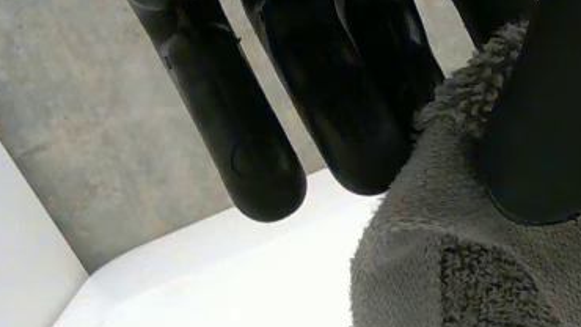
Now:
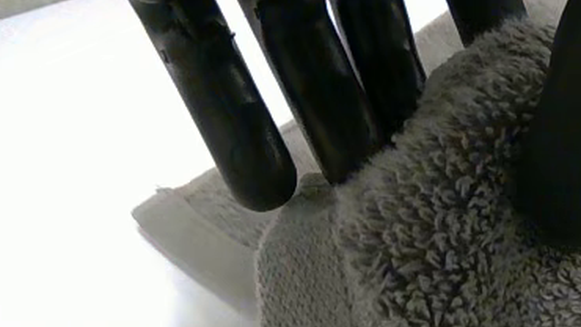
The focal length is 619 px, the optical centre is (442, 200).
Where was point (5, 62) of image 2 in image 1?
[201, 264]
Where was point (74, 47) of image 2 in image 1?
[257, 248]
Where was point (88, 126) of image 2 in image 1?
out of view
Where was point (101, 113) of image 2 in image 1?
[284, 317]
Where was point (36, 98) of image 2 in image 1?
[228, 301]
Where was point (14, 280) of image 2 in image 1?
out of view
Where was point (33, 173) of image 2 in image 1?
out of view
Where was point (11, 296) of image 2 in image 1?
out of view
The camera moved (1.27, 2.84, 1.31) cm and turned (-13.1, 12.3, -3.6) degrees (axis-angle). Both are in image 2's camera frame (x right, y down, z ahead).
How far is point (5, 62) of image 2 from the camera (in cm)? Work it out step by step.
In image 1: (201, 264)
Lens distortion: too large to triangulate
Depth by eye: about 47.3 cm
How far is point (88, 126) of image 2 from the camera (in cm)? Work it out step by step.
In image 1: out of view, so can't triangulate
Depth by eye: about 34.7 cm
